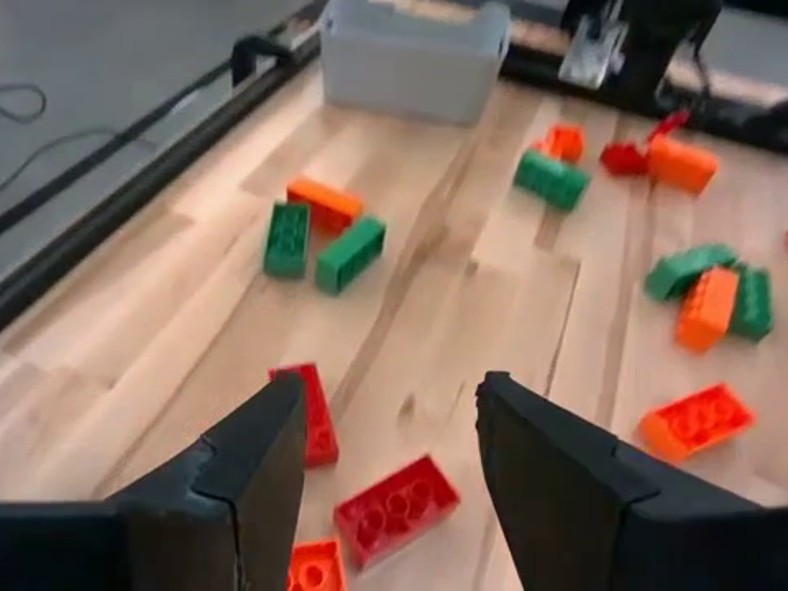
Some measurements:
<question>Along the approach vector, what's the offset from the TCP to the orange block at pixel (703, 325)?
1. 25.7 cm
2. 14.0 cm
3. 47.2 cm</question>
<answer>1</answer>
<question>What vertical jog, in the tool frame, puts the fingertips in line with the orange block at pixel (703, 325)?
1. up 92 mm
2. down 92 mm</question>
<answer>2</answer>
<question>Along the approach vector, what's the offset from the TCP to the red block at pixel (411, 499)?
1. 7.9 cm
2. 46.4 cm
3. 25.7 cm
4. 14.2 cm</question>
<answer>4</answer>
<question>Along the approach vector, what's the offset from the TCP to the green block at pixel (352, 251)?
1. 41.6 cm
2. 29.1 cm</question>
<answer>2</answer>
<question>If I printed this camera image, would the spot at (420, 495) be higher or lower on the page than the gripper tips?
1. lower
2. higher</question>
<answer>1</answer>
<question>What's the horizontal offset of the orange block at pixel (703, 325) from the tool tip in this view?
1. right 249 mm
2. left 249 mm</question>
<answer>1</answer>
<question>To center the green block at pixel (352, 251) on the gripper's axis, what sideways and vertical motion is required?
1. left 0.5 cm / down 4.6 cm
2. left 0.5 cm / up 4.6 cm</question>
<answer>1</answer>
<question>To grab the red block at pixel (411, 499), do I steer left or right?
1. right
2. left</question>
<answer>1</answer>
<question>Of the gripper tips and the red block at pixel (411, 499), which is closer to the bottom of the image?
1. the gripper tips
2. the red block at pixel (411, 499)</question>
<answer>2</answer>
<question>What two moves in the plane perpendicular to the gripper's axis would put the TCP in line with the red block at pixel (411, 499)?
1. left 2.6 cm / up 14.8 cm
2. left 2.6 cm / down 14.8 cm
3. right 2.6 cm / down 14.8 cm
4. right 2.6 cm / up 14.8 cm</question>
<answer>3</answer>
